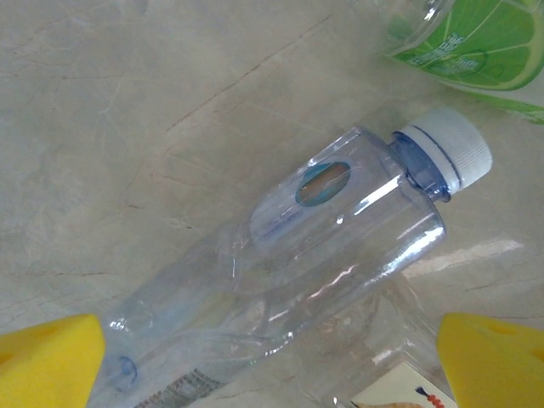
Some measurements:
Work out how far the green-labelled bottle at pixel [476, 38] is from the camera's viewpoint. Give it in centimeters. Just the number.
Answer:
9.3
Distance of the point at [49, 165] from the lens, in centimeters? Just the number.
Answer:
15.1
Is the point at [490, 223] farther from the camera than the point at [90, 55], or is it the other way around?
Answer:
point at [490, 223]
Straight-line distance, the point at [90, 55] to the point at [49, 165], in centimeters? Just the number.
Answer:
5.3
